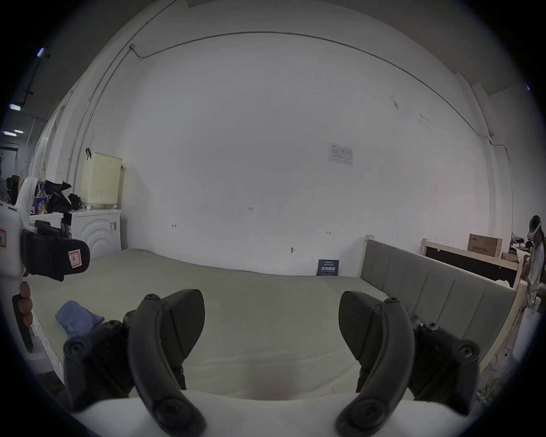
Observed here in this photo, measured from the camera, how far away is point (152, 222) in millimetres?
1173

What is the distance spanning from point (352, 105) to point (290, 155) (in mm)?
827

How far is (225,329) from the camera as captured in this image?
495 mm

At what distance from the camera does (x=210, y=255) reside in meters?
1.182

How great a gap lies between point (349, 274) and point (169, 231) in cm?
154.9

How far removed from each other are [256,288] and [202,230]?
61.5 cm

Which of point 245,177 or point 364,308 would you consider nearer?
point 364,308

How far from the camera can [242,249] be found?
1.183m

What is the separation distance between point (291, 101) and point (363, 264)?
144.6cm

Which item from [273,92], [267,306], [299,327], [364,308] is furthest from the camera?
[273,92]

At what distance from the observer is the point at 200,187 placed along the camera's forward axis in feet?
3.806

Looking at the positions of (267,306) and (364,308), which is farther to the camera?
(267,306)

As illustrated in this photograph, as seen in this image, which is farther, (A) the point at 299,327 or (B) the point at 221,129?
(B) the point at 221,129

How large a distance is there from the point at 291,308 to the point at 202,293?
460 millimetres

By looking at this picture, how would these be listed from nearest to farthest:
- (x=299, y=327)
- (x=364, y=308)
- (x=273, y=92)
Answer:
(x=364, y=308)
(x=299, y=327)
(x=273, y=92)

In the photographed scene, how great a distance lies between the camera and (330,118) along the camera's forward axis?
113.6 cm

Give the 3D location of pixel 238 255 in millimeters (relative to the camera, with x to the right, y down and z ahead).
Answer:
(-259, 273, 1184)

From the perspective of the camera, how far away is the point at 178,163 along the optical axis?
114.8 centimetres

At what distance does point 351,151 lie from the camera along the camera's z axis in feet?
3.797

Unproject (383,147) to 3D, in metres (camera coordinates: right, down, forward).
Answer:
(1.003, -0.648, 1.154)

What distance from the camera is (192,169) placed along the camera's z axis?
1152 millimetres

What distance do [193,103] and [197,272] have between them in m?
1.432

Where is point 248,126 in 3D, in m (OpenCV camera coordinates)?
(-0.196, -0.731, 1.135)
